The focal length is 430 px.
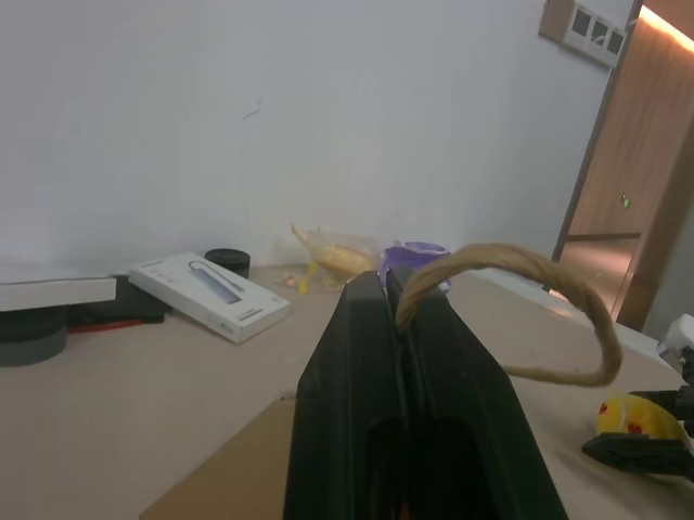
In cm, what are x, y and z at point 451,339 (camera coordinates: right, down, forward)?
(1.6, 1.2, 6.5)

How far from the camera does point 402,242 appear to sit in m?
0.86

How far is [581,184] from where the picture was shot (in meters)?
1.16

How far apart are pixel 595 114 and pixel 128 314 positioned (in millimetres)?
1171

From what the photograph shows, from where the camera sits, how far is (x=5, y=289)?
36.2 cm

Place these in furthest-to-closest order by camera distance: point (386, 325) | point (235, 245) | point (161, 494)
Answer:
1. point (235, 245)
2. point (161, 494)
3. point (386, 325)

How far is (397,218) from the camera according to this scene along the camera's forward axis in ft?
2.72

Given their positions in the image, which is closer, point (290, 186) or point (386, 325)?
point (386, 325)

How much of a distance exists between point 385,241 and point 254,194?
0.29 m

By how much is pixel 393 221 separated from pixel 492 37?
412mm

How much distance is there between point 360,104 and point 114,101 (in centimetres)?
37.0

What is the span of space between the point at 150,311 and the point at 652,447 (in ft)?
1.61

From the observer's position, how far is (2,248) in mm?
485

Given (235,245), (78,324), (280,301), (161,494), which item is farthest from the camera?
(235,245)

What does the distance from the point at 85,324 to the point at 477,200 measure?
778 millimetres

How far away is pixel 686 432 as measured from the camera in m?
0.34

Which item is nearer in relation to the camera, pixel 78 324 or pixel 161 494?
pixel 161 494

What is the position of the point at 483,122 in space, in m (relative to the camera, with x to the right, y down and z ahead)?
(0.281, -0.289, 0.876)

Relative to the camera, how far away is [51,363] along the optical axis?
382mm

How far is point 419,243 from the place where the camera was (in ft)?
2.43

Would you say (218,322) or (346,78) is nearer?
(218,322)

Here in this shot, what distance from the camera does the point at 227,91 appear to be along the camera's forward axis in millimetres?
576

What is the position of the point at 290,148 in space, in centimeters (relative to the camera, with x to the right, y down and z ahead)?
(-8.7, -17.5, 65.7)
